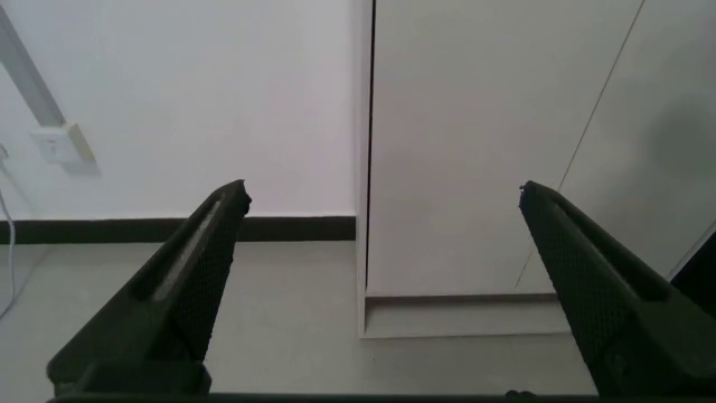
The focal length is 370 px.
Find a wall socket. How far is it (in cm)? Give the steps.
Position in the image: (60, 141)
Opposite edges: (58, 126), (64, 163)
Apparent span = sqrt((64 - 58)**2 + (163 - 126)**2) = 37 px
True span ~ 6.2 cm
Depth = focal length * true span / apparent span = 370 * 6.2 / 37 = 62.0 cm
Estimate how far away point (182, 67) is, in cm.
55.0
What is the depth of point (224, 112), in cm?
59.2
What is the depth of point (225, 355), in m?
0.585
